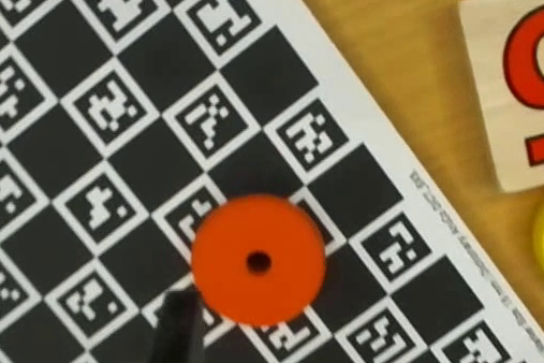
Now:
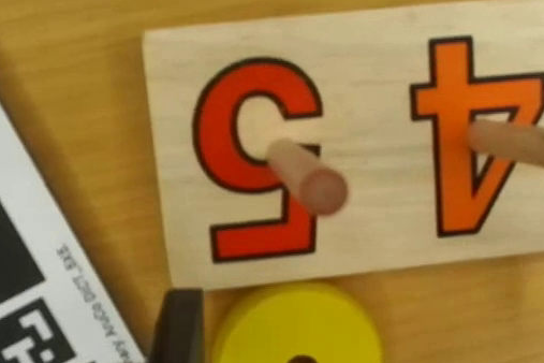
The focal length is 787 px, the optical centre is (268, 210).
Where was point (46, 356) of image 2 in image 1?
[411, 255]
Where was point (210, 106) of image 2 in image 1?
[515, 48]
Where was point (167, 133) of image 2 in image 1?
[484, 74]
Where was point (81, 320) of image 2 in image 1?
[432, 225]
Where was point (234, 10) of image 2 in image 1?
out of view
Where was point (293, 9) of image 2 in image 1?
out of view
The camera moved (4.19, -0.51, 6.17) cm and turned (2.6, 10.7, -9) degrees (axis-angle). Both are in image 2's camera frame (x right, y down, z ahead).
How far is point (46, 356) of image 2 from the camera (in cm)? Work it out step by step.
In image 1: (411, 255)
Lens distortion: small
Corrected for the turn = (411, 255) rotated by (-2.6, -10.7, 9) degrees = (252, 300)
Shift in x = 252 - 46 = 206 px
Pixels from centre = 252 - 268 = -16 px
Depth = (focal length * move right - pixels from centre * move ahead) / shift = (787 * 4.19 - (-16) * 6.17) / 206 = (3297.53 - (-98.72)) / 206 = 3396.25 / 206 = 16.5 cm
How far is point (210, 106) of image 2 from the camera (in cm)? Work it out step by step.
In image 1: (515, 48)
Lens distortion: small
Corrected for the turn = (515, 48) rotated by (-2.6, -10.7, 9) degrees = (378, 118)
Shift in x = 378 - 210 = 168 px
Pixels from centre = 378 - 268 = 110 px
Depth = (focal length * move right - pixels from centre * move ahead) / shift = (787 * 4.19 - 110 * 6.17) / 168 = (3297.53 - 678.7) / 168 = 2618.83 / 168 = 15.6 cm
